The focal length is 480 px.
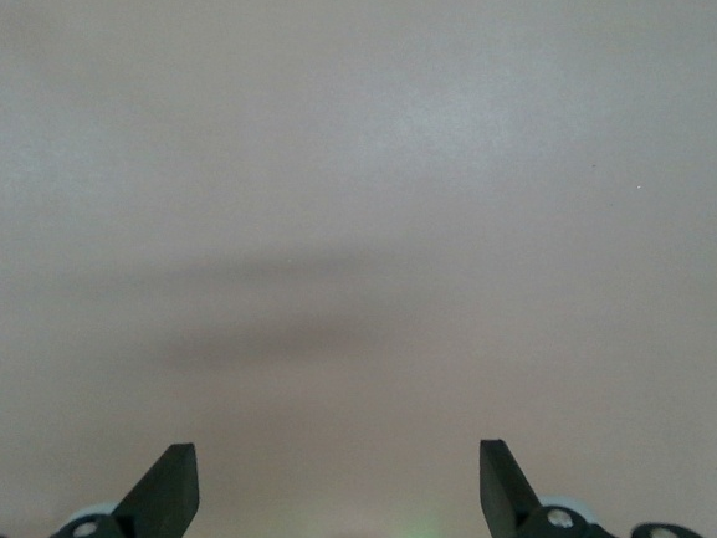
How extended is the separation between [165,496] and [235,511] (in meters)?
0.674

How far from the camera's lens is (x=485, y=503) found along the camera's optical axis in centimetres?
14.2

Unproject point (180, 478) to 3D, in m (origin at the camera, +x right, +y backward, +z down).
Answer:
(-0.051, -0.139, 0.061)

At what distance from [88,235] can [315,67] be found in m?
0.373

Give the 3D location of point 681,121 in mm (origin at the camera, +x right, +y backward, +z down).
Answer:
(404, -586, -185)

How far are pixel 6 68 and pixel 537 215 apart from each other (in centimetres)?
70.0

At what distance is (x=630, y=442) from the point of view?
66.5 cm

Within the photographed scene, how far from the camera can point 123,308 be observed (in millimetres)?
666

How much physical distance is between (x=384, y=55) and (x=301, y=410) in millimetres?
485

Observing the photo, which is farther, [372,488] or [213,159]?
[372,488]

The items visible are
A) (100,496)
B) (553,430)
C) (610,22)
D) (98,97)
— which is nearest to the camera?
(610,22)

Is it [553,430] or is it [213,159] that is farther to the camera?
[553,430]

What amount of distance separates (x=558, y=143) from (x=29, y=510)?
0.924 meters

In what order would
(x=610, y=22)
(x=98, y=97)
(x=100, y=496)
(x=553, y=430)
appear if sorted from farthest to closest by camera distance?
(x=100, y=496)
(x=553, y=430)
(x=98, y=97)
(x=610, y=22)

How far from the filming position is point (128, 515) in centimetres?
11.6

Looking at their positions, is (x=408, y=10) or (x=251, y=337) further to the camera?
(x=251, y=337)

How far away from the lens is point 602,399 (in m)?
0.656

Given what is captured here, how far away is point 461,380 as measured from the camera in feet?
2.169

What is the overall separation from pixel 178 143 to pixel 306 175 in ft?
0.556

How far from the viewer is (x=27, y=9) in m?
0.602

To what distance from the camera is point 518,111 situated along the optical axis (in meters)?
0.594

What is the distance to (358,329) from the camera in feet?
2.151

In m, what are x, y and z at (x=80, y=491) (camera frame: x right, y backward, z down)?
(-0.417, -0.723, 0.334)
